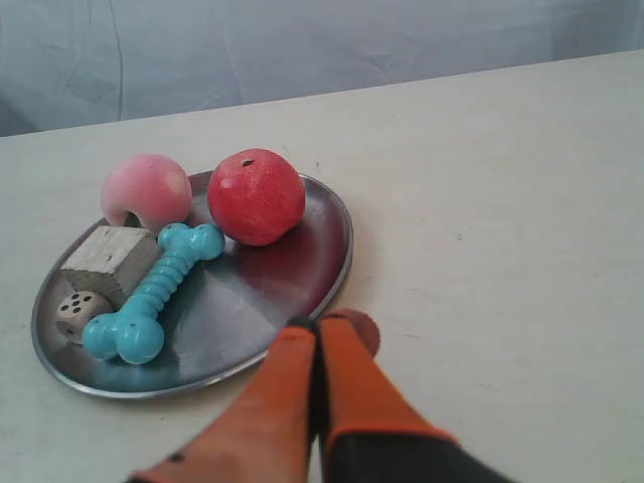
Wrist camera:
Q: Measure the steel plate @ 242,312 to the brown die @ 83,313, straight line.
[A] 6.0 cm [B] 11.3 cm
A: [B]
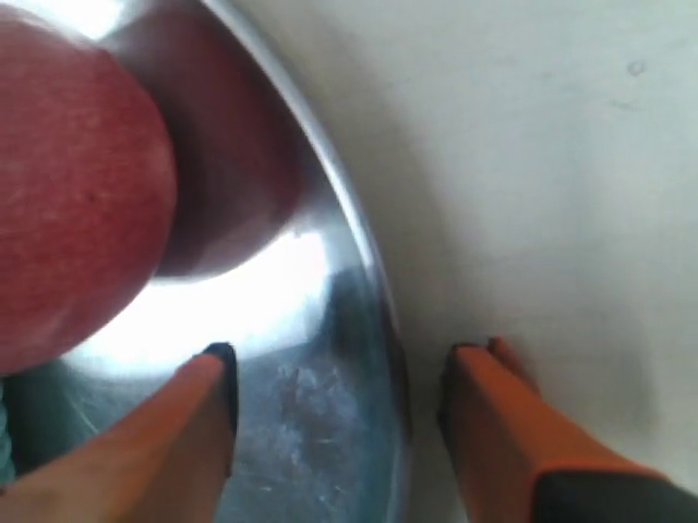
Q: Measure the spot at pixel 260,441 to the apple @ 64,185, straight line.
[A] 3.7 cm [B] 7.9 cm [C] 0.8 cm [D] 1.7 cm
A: [B]
